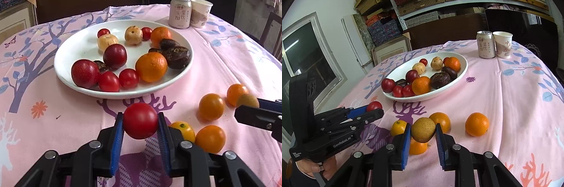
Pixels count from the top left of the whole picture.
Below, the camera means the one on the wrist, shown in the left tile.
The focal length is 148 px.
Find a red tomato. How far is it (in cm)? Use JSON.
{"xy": [141, 124], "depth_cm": 10.7}
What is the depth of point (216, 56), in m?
0.298
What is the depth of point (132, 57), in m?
0.280
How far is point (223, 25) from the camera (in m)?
0.428
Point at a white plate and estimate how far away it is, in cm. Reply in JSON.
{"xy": [70, 57], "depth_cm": 26.3}
